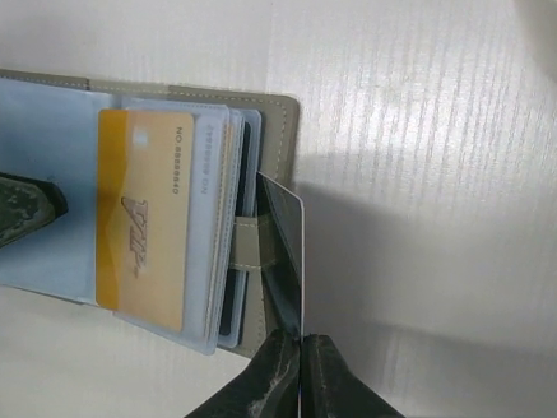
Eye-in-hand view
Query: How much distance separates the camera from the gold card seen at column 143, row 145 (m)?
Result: 0.202 m
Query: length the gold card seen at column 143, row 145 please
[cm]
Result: 8.5 cm
